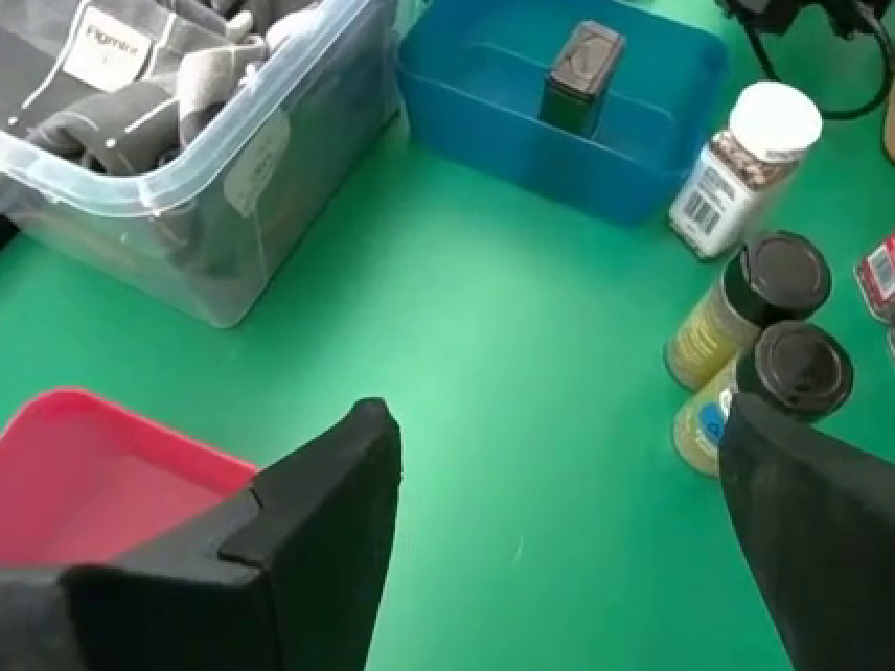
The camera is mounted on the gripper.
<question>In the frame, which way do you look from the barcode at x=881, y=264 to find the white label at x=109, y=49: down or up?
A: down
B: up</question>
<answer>B</answer>
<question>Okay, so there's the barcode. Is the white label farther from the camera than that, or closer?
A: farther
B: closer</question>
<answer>B</answer>
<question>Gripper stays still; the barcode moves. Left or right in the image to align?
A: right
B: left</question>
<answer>B</answer>
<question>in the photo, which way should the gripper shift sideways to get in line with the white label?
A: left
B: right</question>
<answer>A</answer>
